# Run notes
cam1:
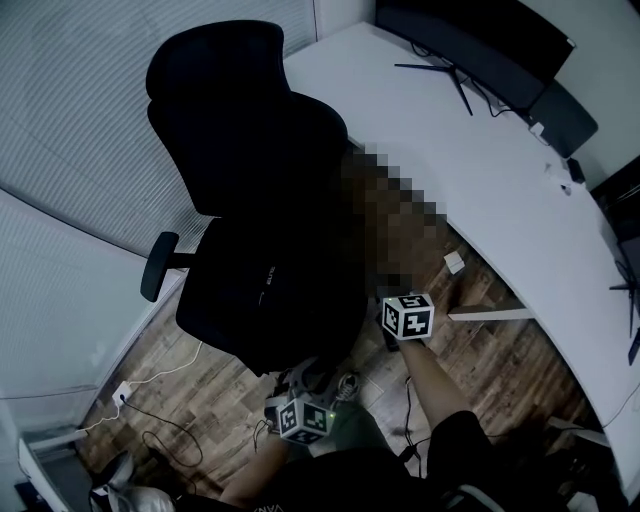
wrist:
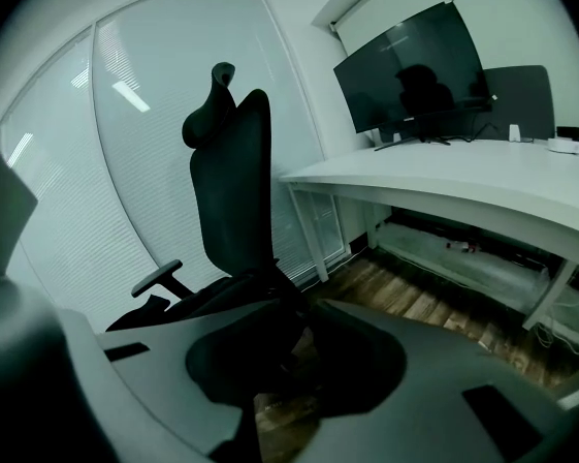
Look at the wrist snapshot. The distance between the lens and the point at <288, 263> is 108.3 cm.
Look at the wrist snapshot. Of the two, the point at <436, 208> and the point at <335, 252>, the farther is the point at <335, 252>.
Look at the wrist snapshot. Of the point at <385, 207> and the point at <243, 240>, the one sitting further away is the point at <385, 207>.
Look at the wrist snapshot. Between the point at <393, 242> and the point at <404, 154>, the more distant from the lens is the point at <393, 242>.
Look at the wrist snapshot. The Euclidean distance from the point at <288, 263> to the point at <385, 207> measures 103.1 cm.
